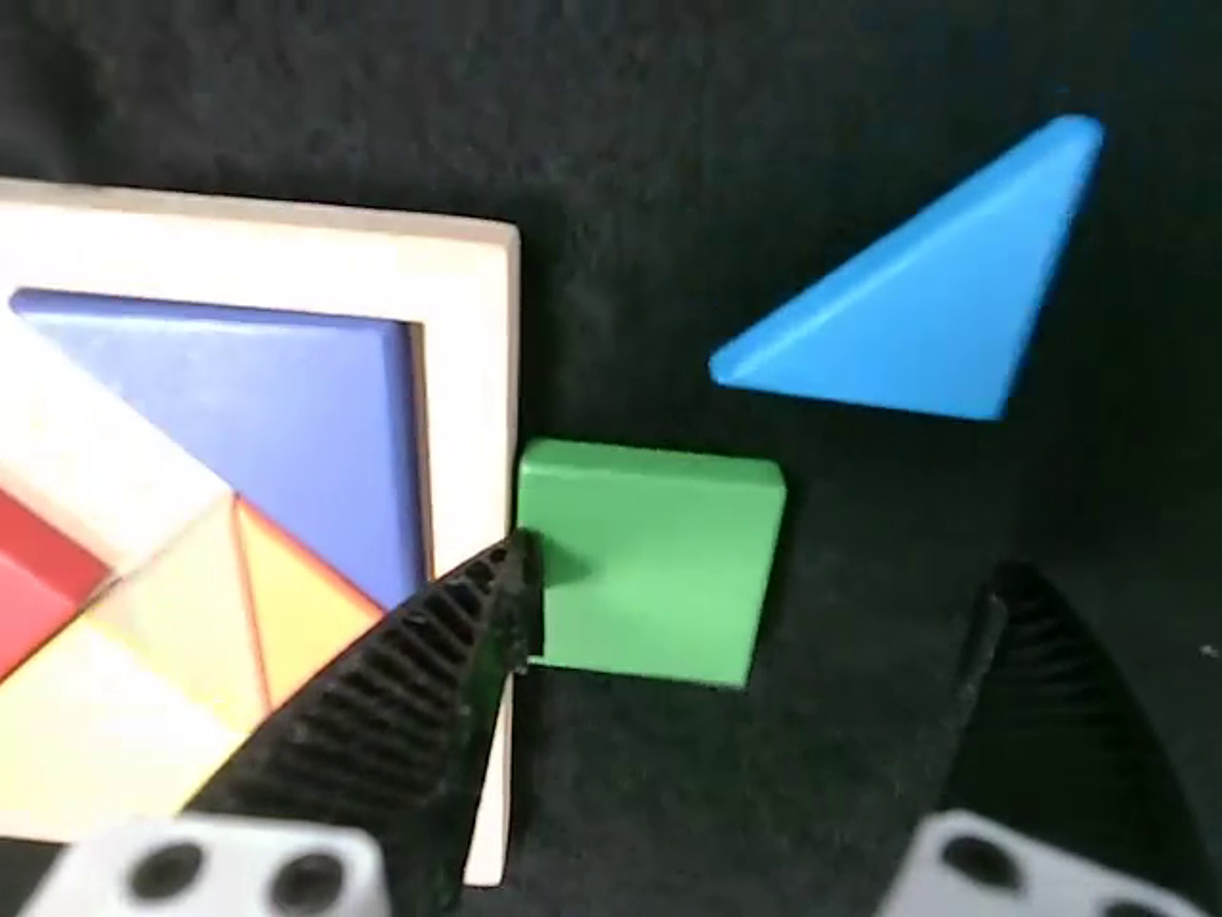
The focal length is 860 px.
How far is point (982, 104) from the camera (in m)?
0.095
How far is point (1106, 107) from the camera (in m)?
0.094
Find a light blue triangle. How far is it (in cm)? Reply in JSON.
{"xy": [936, 308], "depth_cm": 9.8}
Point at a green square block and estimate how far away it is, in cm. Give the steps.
Location: (650, 562)
Edges: (543, 554), (769, 576)
Size in pixels = sqrt((769 - 543)**2 + (576 - 554)**2) = 227 px
True size ~ 3.2 cm
Depth = focal length * true size / size in pixels = 860 * 3.2 / 227 = 12.1 cm
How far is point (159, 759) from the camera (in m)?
0.155
